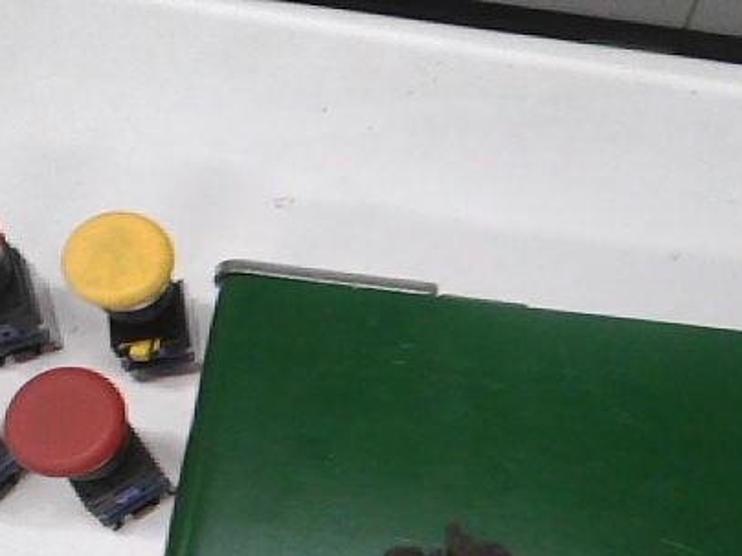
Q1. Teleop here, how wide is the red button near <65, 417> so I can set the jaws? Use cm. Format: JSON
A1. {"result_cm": 3.7}

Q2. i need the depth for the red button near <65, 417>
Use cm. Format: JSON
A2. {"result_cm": 29.3}

